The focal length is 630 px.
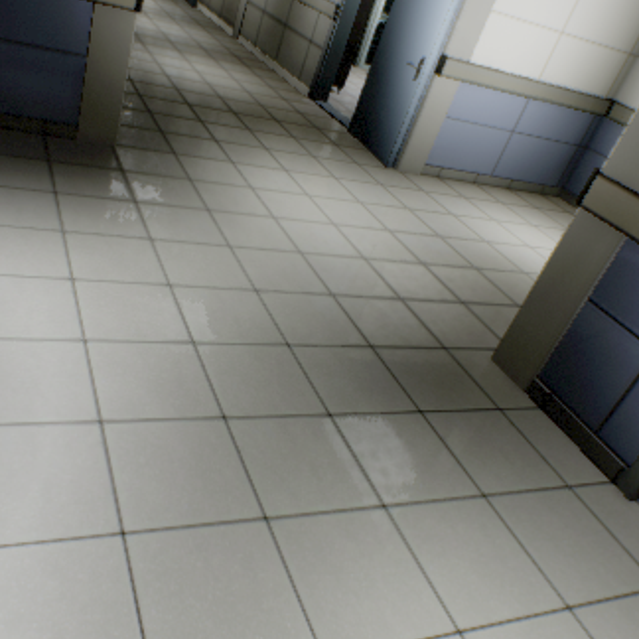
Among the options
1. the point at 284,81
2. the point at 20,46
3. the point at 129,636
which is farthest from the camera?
the point at 284,81

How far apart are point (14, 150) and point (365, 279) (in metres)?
2.49

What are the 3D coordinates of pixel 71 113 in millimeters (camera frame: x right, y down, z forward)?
(-1823, -1507, 4415)

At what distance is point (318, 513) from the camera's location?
230cm

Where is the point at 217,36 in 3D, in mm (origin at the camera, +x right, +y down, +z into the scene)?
(-1704, -4627, 10126)

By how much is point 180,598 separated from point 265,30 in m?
9.24

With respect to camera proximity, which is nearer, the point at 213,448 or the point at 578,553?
the point at 213,448

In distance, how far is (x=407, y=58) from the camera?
20.4ft

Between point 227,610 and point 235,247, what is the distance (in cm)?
243

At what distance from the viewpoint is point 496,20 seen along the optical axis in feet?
19.8

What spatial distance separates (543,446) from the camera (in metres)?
3.17

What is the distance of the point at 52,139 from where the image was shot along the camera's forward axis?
4.39 metres

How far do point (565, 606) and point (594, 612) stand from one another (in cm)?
12

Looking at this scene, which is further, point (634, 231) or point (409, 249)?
point (409, 249)

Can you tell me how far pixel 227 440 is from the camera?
2447 mm

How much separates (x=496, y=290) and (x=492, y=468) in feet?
6.64

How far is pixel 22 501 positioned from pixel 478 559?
1610 mm

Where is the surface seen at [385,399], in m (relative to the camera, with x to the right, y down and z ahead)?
(0.29, 0.38, 3.05)

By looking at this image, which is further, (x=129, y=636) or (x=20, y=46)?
(x=20, y=46)

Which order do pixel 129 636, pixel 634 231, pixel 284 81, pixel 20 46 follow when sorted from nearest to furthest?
1. pixel 129 636
2. pixel 634 231
3. pixel 20 46
4. pixel 284 81

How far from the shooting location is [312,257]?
413cm

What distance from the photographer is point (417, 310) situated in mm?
3970

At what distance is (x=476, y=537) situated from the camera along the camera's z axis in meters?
2.49
